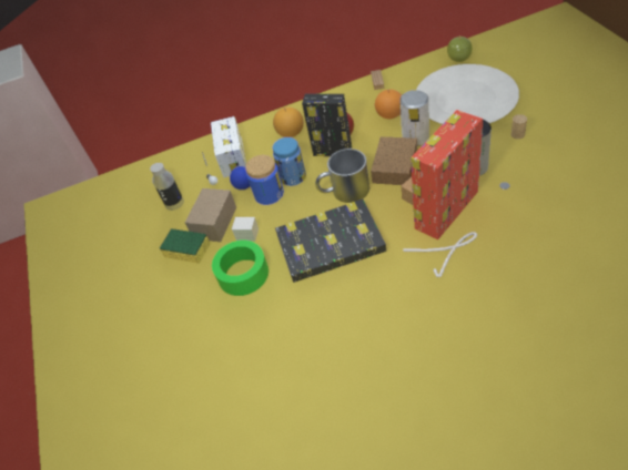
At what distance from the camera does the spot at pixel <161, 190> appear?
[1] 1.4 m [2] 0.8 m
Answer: 1
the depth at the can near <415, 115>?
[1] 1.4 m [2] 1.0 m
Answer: 1
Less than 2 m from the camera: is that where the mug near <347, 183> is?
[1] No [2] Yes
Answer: 2
